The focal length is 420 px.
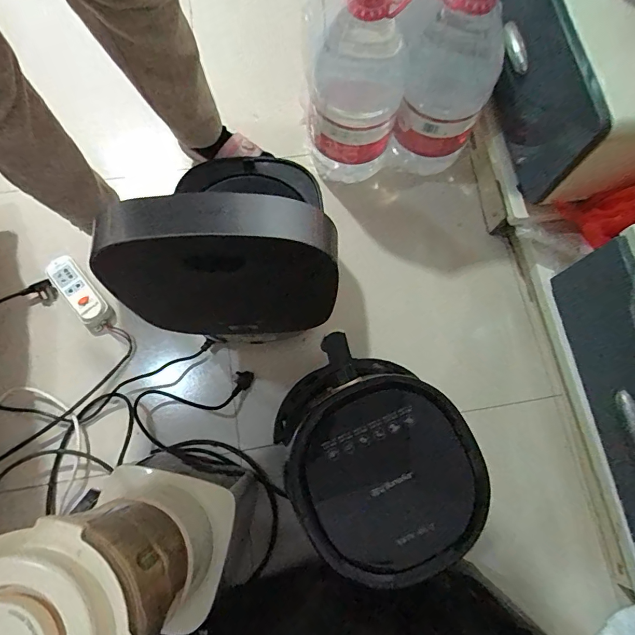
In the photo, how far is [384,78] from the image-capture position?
2.304 ft

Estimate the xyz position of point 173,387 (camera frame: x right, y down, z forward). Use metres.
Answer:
(-0.269, 0.131, 0.776)

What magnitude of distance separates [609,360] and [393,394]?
37.7 centimetres

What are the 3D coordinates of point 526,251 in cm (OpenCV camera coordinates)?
(39.3, -12.4, 78.3)

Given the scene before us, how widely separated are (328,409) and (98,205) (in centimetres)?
52.5

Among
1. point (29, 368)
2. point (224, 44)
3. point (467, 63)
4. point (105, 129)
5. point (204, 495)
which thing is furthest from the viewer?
point (224, 44)

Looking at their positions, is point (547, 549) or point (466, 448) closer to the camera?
point (466, 448)

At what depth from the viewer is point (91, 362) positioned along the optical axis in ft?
2.546

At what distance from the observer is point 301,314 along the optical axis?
1.816 ft

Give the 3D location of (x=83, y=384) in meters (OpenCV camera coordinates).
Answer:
(-0.427, 0.122, 0.759)

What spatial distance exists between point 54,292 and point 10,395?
20.1 cm

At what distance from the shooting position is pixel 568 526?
726mm

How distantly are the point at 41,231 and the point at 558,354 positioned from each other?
105.6 cm

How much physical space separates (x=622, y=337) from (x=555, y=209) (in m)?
0.270

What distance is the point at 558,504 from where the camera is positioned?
0.739 meters

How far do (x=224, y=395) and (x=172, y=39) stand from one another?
0.592 m

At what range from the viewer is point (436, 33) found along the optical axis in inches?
27.05

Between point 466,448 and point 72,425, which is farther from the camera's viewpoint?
point 72,425

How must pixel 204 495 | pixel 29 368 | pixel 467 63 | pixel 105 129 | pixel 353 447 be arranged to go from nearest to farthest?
pixel 353 447 < pixel 204 495 < pixel 467 63 < pixel 29 368 < pixel 105 129

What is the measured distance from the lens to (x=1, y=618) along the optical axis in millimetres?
262

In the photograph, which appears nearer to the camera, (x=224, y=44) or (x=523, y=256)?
(x=523, y=256)

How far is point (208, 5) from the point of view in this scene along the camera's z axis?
1.232m

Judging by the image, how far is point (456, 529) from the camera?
1.432ft
